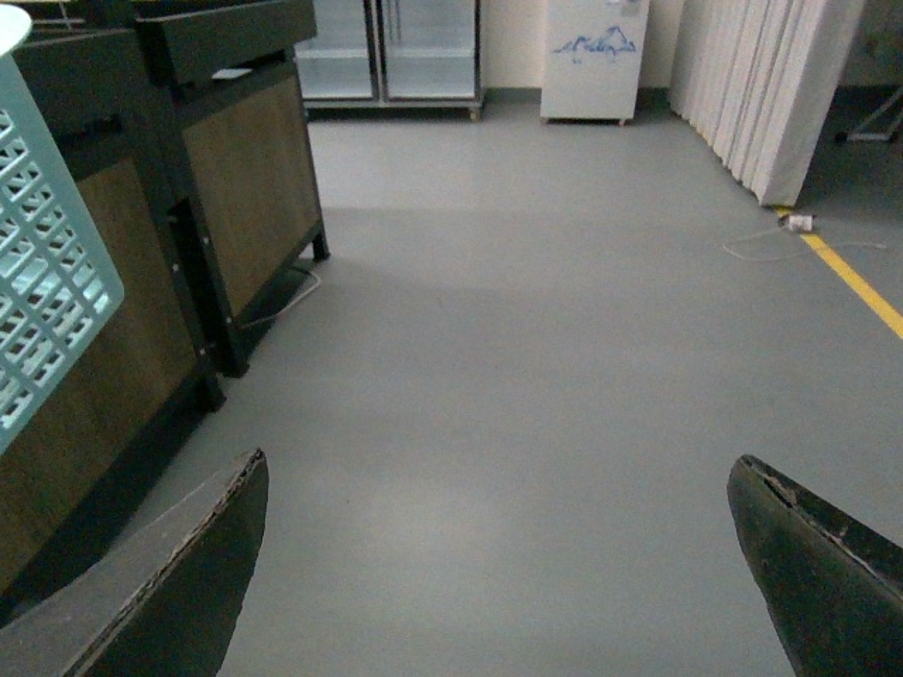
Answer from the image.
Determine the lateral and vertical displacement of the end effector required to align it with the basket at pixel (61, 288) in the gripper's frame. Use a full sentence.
To center the basket at pixel (61, 288) on the tool axis, the gripper moves 26.5 centimeters left and 8.1 centimeters down.

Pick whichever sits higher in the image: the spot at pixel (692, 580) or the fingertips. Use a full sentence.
The fingertips are higher in the image.

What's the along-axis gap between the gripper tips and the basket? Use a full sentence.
To be level with the basket, the gripper must still advance 25.8 centimeters.

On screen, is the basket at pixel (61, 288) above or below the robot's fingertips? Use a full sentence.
The basket at pixel (61, 288) appears above the robot's fingertips in the frame.

